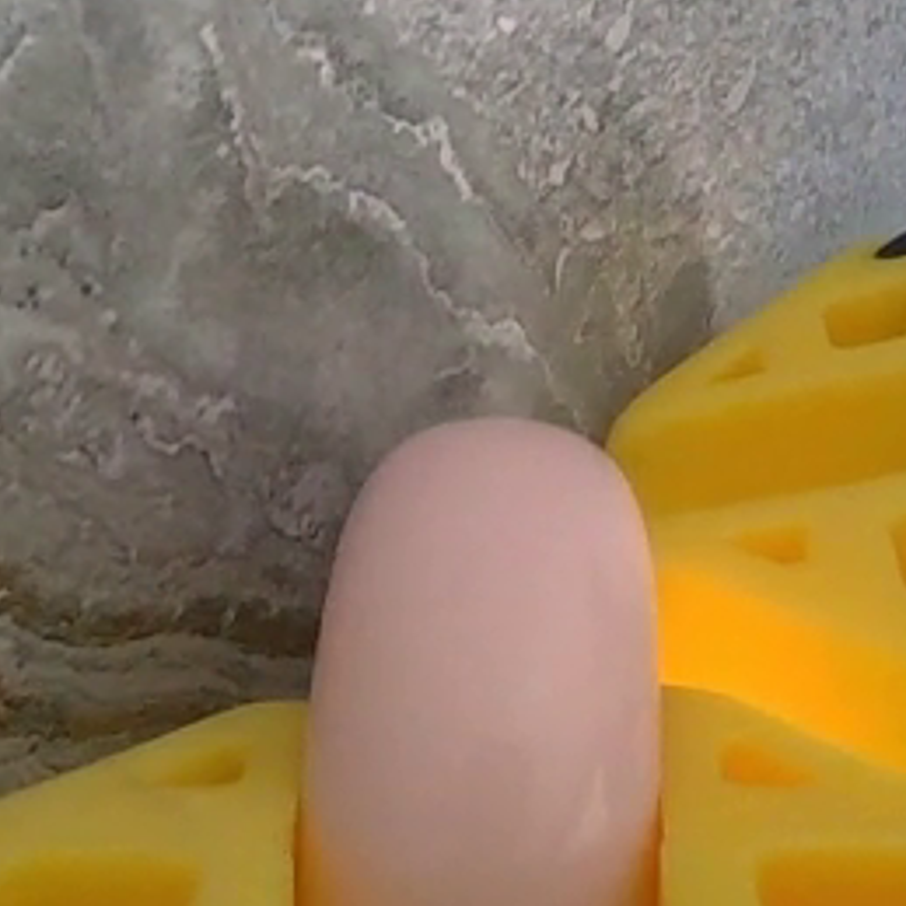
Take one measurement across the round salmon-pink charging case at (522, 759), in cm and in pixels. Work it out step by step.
True size ≈ 1.8 cm
Edges: (309, 759), (659, 759)
Size in pixels = 659 - 309 = 350 px
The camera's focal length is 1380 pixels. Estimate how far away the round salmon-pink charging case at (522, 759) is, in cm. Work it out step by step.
Distance from the camera = focal length * true size / size in pixels = 1380 * 1.8 / 350 = 7.1 cm
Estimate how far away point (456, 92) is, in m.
0.11
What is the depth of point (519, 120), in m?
0.11
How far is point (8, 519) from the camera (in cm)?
8.5
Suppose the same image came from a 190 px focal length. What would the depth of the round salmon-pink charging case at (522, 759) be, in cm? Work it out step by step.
Distance from the camera = focal length * true size / size in pixels = 190 * 1.8 / 350 = 1.0 cm
